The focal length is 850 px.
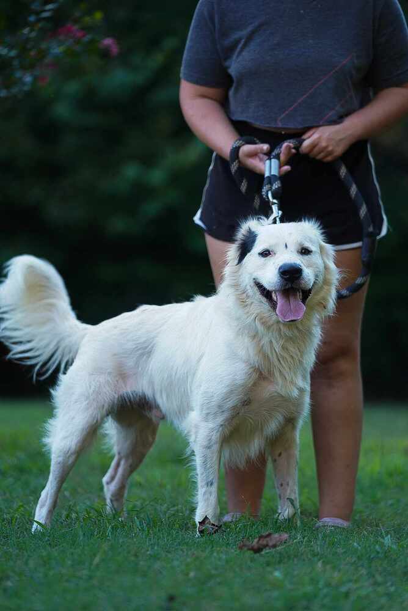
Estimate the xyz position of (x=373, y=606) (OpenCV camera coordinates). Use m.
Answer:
(0.54, 0.96, 2.72)

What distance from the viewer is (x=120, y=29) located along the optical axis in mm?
17766

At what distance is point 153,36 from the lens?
17.8m

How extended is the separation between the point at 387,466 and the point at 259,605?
472 centimetres

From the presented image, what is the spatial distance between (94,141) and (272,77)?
13.9 metres

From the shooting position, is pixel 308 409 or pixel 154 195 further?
pixel 154 195

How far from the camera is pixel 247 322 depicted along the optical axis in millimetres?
4023

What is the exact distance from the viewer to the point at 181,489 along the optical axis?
5832mm

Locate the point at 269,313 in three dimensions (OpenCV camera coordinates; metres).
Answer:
(0.31, 0.04, 3.99)

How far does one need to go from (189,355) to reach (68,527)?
3.27 feet

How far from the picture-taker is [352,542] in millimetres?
3490

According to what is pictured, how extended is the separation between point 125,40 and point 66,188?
329 centimetres

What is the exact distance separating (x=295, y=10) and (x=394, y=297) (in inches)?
575

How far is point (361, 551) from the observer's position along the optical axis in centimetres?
331

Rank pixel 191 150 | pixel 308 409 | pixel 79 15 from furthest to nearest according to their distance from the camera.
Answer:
pixel 191 150, pixel 79 15, pixel 308 409

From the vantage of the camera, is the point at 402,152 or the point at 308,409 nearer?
the point at 308,409

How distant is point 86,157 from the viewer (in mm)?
17734

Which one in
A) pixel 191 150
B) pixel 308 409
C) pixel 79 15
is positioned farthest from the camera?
pixel 191 150

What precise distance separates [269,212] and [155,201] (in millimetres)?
12354

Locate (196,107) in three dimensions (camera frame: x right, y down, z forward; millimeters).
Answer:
(-38, -1061, 4562)

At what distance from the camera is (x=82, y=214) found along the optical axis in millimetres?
17344

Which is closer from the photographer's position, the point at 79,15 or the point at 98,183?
the point at 79,15

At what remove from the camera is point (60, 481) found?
174 inches
